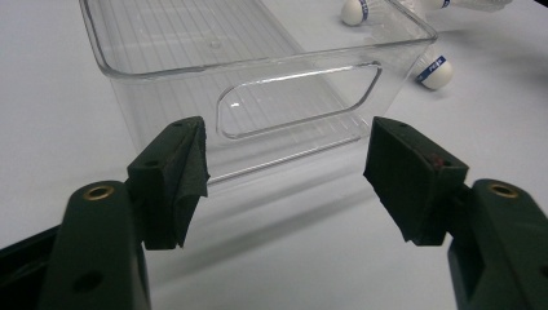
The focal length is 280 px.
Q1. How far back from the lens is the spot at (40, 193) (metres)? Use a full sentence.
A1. The spot at (40, 193) has a depth from the camera of 0.134 m.

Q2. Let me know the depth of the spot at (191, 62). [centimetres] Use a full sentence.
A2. The camera is separated from the spot at (191, 62) by 21.4 cm.

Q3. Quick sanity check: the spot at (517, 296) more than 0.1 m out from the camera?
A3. no

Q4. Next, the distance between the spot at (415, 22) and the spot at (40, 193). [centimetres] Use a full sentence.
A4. The estimated distance from the spot at (40, 193) to the spot at (415, 22) is 21.1 cm.

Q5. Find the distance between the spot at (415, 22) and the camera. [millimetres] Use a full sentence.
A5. In this image, the depth of the spot at (415, 22) is roughly 151 mm.

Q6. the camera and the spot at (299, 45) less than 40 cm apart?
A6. yes

